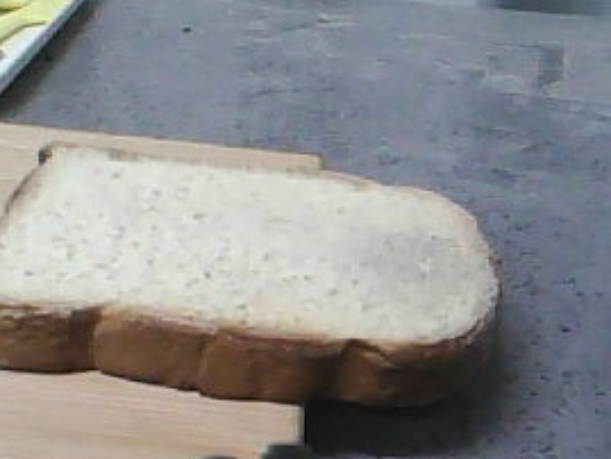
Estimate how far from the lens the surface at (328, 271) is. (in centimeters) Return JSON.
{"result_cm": 29.1}
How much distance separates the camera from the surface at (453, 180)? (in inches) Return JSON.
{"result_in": 17.7}
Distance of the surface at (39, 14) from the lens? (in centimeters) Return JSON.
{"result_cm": 59.7}
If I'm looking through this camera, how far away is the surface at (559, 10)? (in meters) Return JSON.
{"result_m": 0.780}
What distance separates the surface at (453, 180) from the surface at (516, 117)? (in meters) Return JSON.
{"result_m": 0.097}
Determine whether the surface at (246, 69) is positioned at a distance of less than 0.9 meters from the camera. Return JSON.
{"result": true}
